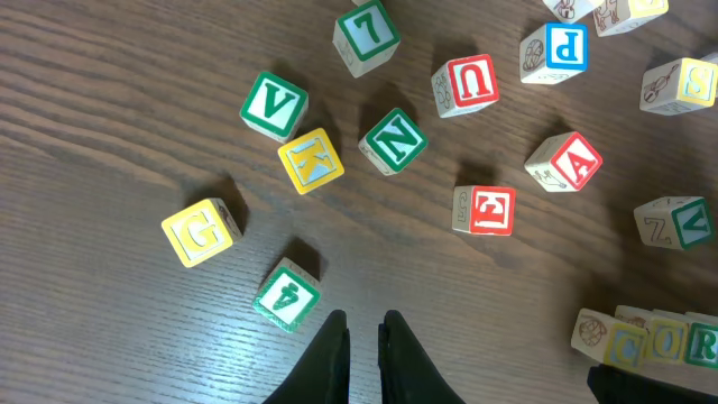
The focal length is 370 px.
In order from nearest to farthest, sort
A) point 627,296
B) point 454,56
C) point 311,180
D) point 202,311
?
point 311,180 < point 202,311 < point 454,56 < point 627,296

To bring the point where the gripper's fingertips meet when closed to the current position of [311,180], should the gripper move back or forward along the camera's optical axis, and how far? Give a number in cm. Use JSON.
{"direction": "forward", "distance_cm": 11.8}

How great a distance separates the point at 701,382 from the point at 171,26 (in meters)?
0.470

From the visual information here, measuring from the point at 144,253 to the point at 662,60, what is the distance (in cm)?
40.0

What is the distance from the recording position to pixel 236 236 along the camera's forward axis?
220mm

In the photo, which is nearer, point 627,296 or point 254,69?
point 254,69

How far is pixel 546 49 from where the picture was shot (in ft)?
0.764

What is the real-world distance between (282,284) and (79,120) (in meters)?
0.162

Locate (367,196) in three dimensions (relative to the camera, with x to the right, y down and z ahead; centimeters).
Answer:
(0.4, -0.4, 24.8)

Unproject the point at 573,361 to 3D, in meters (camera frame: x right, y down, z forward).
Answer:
(0.160, 0.120, 0.272)

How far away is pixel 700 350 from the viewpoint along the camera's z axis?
25.3cm

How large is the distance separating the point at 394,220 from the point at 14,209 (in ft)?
0.770

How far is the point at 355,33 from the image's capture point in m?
0.215

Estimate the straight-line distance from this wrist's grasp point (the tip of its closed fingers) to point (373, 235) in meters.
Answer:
0.154

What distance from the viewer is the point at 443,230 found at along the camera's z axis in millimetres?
256

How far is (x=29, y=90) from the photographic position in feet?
0.717

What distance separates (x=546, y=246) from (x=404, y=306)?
11.5 centimetres

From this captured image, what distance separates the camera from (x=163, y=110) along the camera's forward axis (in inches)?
9.02

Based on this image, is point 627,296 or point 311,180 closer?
point 311,180

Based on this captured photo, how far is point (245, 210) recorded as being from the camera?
23.7 cm

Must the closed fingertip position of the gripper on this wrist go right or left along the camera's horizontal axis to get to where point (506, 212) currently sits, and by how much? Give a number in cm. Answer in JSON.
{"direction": "right", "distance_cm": 9.3}

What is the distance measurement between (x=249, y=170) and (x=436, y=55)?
150mm

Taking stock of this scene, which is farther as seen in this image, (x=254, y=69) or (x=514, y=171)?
(x=514, y=171)

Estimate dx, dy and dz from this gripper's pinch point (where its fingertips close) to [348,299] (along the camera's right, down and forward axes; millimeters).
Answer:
(-8, 32, 152)

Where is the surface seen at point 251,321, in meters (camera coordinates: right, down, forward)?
(-0.072, 0.078, 0.239)

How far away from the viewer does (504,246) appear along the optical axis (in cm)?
26.3

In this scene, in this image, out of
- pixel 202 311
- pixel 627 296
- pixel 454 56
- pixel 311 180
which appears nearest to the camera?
pixel 311 180
